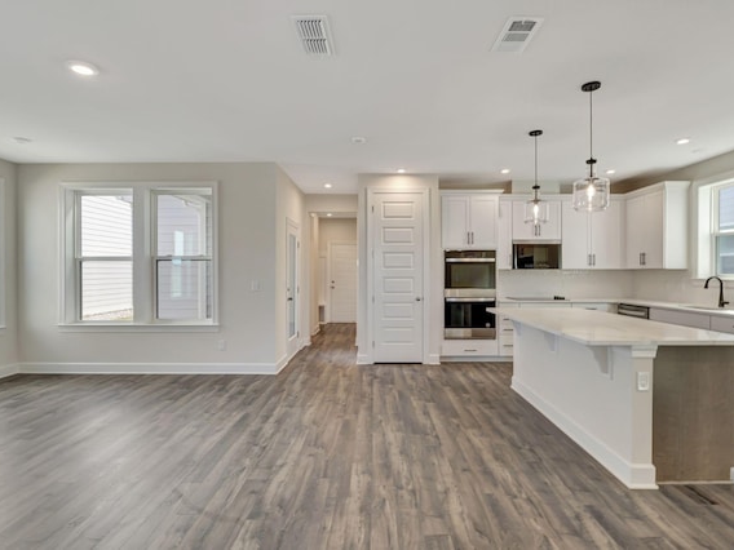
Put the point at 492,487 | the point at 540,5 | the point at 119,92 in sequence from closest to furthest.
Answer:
the point at 540,5 < the point at 492,487 < the point at 119,92

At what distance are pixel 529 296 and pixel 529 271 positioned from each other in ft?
1.25

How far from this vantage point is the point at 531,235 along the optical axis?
5.59 m

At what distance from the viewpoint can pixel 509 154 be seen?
446 centimetres

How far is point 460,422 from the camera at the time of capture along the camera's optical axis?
331cm

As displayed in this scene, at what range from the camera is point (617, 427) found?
2.42m

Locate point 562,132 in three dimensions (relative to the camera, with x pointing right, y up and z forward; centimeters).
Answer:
(192, 140, 371)

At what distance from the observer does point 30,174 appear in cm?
504

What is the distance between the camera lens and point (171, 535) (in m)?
1.93

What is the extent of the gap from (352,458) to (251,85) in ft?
9.16

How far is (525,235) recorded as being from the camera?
5.59m

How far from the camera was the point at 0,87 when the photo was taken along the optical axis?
9.66ft

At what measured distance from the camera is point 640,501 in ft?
6.96

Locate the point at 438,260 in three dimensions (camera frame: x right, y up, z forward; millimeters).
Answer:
(1037, 214, 5493)

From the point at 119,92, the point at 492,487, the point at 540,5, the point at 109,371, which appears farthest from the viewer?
the point at 109,371

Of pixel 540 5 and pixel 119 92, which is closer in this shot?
pixel 540 5

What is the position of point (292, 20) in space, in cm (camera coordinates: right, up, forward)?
(-40, 139, 211)

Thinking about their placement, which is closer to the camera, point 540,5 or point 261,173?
point 540,5

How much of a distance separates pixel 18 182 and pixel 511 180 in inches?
261

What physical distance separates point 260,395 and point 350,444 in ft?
5.06

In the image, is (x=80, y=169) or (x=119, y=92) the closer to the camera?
(x=119, y=92)

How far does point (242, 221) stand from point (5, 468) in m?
3.13

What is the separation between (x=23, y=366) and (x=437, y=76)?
5982 mm
